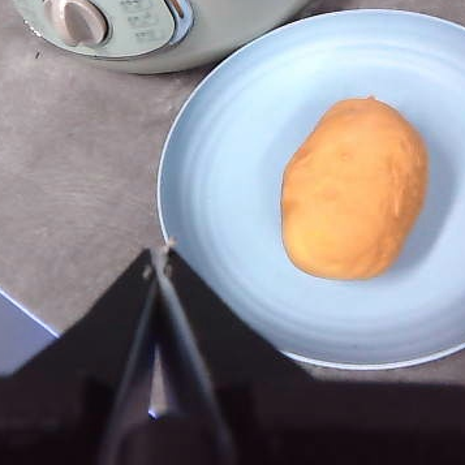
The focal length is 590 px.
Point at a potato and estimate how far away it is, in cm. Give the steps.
Position in the image: (354, 179)
Endpoints: (310, 274), (392, 109)
Apparent span = √((392 − 310)² + (274 − 109)²) = 184 px
True span ≈ 8.6 cm
Distance from the camera = focal length × true span ÷ apparent span = 590 × 8.6 ÷ 184 = 27.6 cm
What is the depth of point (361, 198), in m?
0.256
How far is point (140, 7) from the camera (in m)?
0.317
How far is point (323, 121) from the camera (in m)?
0.287
